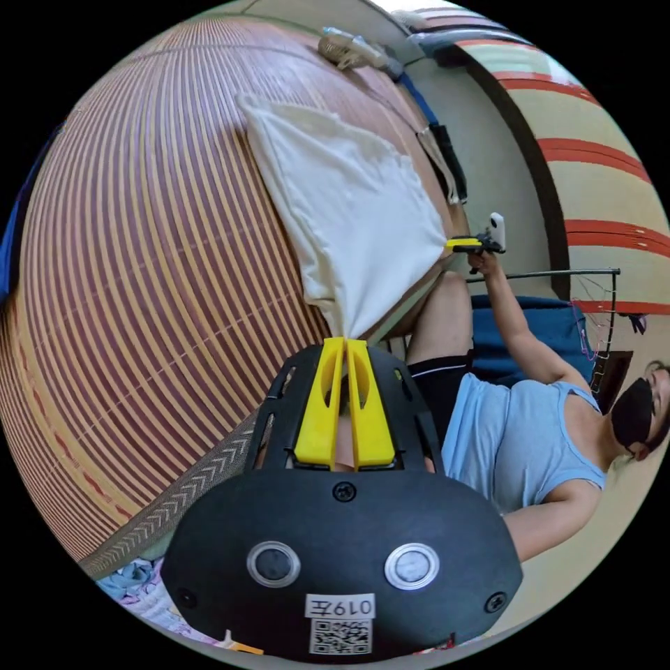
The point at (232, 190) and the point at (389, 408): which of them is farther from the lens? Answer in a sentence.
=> The point at (232, 190) is the more distant one.
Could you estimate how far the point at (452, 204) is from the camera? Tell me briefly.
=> Depth: 37.4 in.
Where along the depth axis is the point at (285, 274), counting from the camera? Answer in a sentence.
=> I'd say 8.5 in.
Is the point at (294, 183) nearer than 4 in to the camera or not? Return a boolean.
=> False
